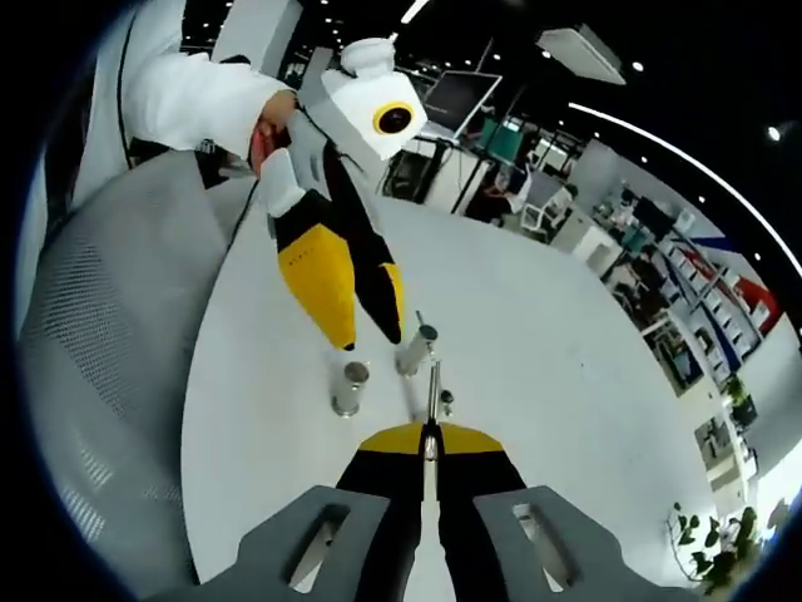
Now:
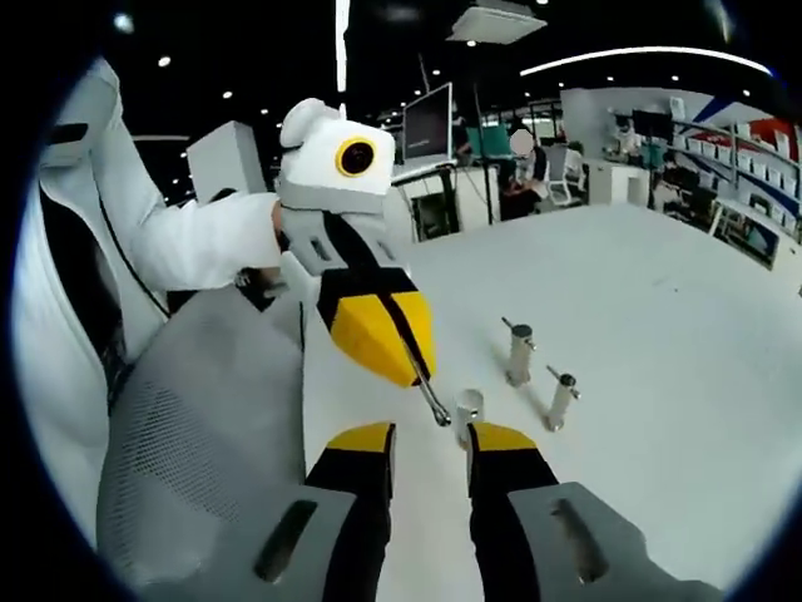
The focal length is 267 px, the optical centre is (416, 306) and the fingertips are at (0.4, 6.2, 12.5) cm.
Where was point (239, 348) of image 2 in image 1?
[174, 219]
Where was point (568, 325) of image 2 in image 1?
[471, 343]
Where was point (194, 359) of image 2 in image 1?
[130, 219]
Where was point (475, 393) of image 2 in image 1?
[364, 368]
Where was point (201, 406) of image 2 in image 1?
[119, 271]
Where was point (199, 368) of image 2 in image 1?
[131, 229]
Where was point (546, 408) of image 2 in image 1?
[418, 408]
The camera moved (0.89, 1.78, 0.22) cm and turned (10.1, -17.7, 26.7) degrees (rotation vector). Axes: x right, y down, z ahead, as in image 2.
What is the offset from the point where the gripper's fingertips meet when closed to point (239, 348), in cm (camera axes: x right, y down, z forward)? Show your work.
Match in image 1: (174, 219)
Lens distortion: too large to triangulate
Estimated depth ≈ 26.9 cm
Right of the camera ≈ -21.4 cm
Down from the camera ≈ 5.0 cm
Offset = (right, down, depth) − fingertips = (-21.4, 5.0, 26.9) − (0.4, 6.2, 12.5) = (-21.8, -1.2, 14.4) cm
Between the fingers? no
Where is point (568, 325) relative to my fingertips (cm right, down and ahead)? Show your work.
Match in image 1: (471, 343)
Lens distortion: too large to triangulate
Estimated depth ≈ 30.0 cm
Right of the camera ≈ 19.3 cm
Down from the camera ≈ 2.4 cm
Offset = (right, down, depth) − fingertips = (19.3, 2.4, 30.0) − (0.4, 6.2, 12.5) = (18.9, -3.8, 17.5) cm
Between the fingers? no
